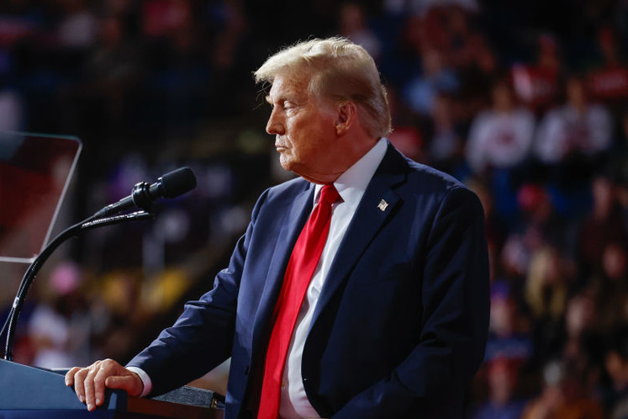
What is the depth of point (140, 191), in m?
8.886
